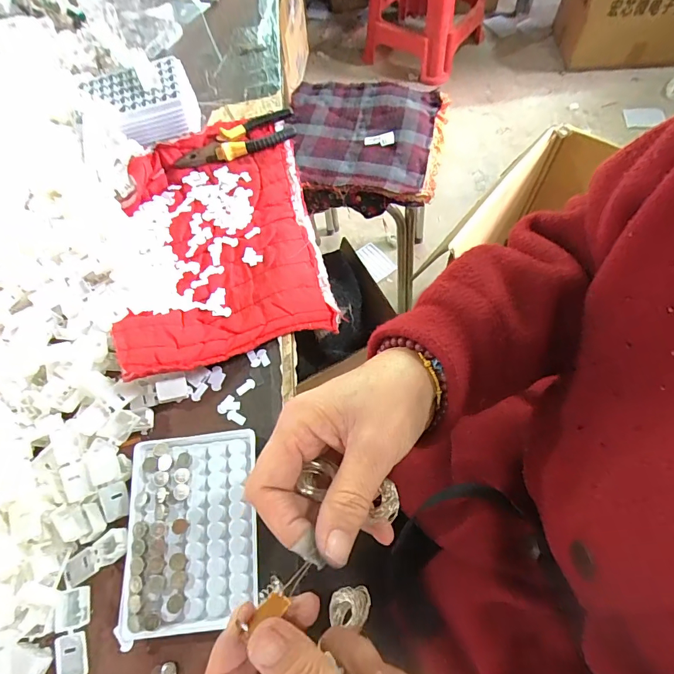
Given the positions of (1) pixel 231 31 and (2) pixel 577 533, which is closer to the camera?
(2) pixel 577 533

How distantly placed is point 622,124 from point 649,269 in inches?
64.22

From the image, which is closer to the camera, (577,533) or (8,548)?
(577,533)

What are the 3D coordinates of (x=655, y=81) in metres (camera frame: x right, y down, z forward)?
(1.158, -0.930, 1.496)

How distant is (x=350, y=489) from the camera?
19.5cm

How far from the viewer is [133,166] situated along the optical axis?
44.8cm

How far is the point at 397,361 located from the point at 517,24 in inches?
86.41

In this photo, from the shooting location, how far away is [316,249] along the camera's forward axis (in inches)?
16.97

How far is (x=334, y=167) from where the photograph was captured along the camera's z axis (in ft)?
2.63

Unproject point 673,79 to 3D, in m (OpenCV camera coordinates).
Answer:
(1.204, -0.921, 1.471)

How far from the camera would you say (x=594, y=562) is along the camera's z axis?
20.3 cm

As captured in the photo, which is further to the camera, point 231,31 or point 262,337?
point 231,31

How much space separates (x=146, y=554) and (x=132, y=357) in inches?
5.93

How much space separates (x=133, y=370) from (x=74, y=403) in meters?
0.07

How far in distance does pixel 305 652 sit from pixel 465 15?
2080mm

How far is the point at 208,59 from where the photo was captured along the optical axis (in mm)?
598

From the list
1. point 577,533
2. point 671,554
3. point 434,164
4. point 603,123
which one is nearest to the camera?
point 671,554

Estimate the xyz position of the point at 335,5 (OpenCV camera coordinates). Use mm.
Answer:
(-7, -1694, 2103)

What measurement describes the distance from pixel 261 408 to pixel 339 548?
186 mm

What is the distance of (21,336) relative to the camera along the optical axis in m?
0.39

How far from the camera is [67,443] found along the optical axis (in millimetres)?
325

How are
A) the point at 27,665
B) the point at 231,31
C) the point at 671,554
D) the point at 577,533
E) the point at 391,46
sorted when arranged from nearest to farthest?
the point at 671,554
the point at 577,533
the point at 27,665
the point at 231,31
the point at 391,46

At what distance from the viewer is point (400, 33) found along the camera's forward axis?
1675 mm
